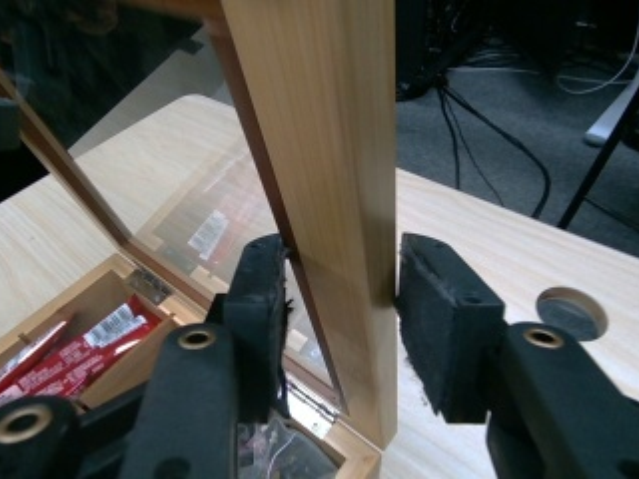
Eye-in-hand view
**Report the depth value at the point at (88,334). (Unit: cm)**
27.6 cm.

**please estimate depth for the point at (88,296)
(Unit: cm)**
29.5 cm.

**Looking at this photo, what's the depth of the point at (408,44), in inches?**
63.5 in.

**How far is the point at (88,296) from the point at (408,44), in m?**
1.600 m.

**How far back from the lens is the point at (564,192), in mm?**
1327 mm.

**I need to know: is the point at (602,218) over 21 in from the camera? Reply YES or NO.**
YES.

